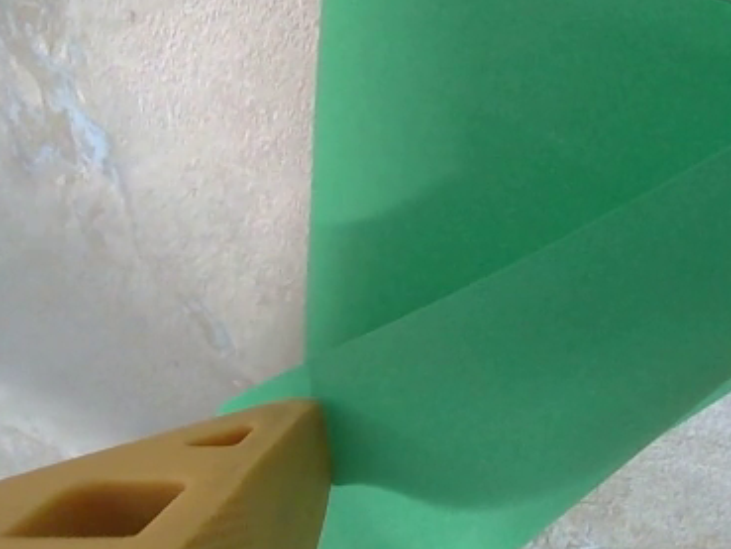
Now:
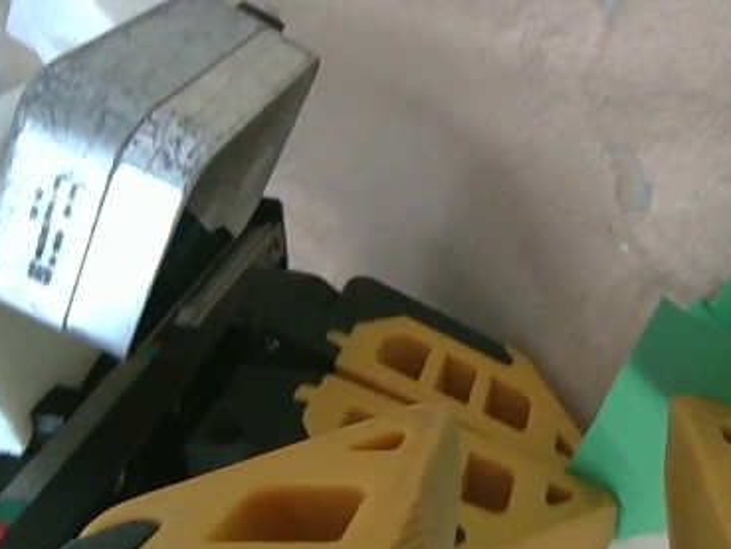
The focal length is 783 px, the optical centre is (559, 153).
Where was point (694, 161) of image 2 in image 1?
[236, 294]
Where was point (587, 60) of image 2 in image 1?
[129, 229]
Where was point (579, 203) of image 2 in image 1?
[190, 356]
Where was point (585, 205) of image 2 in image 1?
[194, 356]
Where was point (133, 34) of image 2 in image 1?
out of view
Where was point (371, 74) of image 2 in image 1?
[4, 289]
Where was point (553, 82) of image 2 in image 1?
[119, 256]
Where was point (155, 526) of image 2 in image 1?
on the gripper
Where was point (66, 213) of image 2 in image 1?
out of view
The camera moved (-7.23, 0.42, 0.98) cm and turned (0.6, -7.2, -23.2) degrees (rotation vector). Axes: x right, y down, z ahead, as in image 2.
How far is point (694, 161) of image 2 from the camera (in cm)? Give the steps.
Match in image 1: (236, 294)
Lens distortion: small
With the camera's turn undone = (236, 294) rotated by (-0.6, 7.2, 23.2) degrees = (314, 182)
Parallax in x = 314 − 694 = -380 px
Pixels from centre = 314 − 559 = -245 px
Depth = (focal length × move right − pixels from centre × move ahead) ÷ parallax = (783 × (-7.23) − (-245) × 0.98) ÷ (-380) = (-5661.09 − (-240.1)) ÷ (-380) = -5420.99 ÷ (-380) = 14.3 cm
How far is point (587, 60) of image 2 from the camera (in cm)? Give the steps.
Match in image 1: (129, 229)
Lens distortion: small
With the camera's turn undone = (129, 229) rotated by (-0.6, 7.2, 23.2) degrees = (250, 86)
Parallax in x = 250 − 587 = -337 px
Pixels from centre = 250 − 559 = -309 px
Depth = (focal length × move right − pixels from centre × move ahead) ÷ parallax = (783 × (-7.23) − (-309) × 0.98) ÷ (-337) = (-5661.09 − (-302.82)) ÷ (-337) = -5358.27 ÷ (-337) = 15.9 cm
